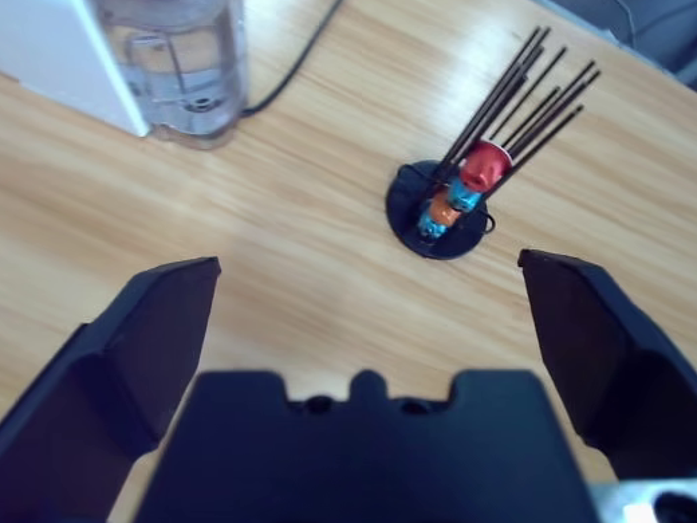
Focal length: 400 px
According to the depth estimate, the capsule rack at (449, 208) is 33.4 cm from the camera.
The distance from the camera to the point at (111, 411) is 7.7 cm.
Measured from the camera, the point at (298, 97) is 43.0 cm away.
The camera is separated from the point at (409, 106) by 45.1 cm.
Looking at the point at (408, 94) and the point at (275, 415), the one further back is the point at (408, 94).
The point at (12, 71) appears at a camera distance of 36.9 cm.
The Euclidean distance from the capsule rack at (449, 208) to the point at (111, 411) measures 29.7 cm.
